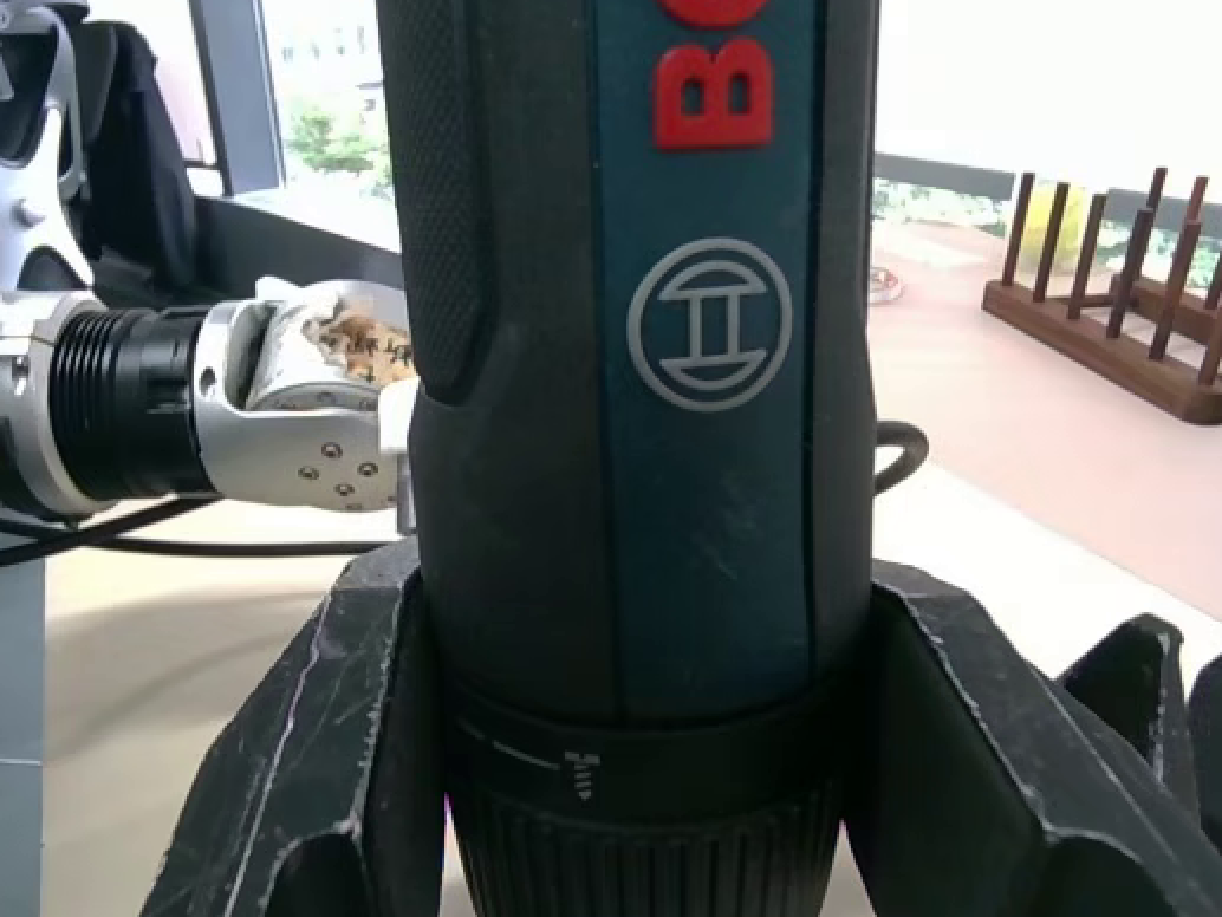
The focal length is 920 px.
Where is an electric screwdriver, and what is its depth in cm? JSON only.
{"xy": [627, 81], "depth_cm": 5.9}
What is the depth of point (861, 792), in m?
0.083
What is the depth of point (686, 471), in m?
0.065
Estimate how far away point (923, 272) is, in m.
0.729
